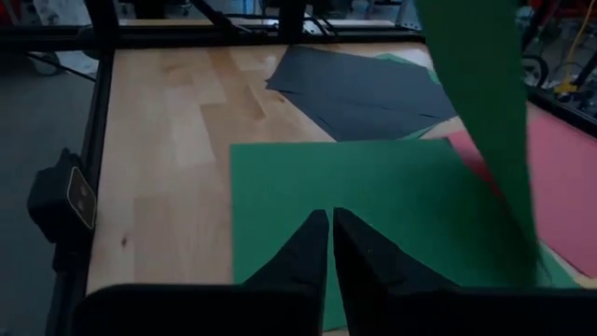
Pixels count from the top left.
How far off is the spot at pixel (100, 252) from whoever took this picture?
25.0 centimeters

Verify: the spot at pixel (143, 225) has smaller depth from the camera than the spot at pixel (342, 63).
yes

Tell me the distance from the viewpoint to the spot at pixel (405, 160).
39.1 centimeters

